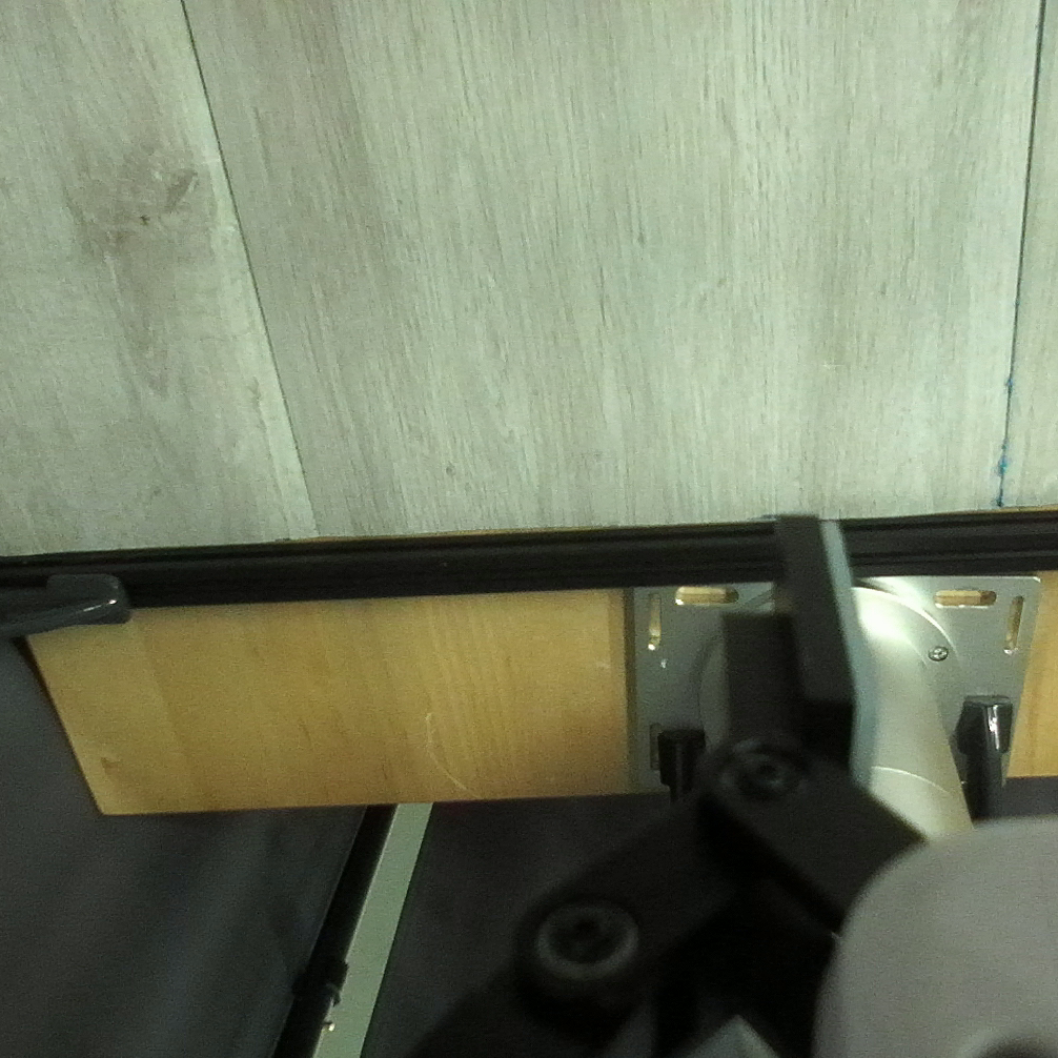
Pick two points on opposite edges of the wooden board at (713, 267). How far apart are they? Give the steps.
Actual span ≈ 30.4 cm
Opposite edges: (255, 267), (1016, 267)
Span in pixels = 1016 - 255 = 761 px
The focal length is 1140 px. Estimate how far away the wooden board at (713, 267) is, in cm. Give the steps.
Distance from the camera = focal length * actual span / span in pixels = 1140 * 30.4 / 761 = 45.5 cm
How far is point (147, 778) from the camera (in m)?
0.592
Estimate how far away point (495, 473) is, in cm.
50.1
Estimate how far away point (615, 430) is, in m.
0.489
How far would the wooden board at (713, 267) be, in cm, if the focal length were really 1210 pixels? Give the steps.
Distance from the camera = focal length * actual span / span in pixels = 1210 * 30.4 / 761 = 48.3 cm
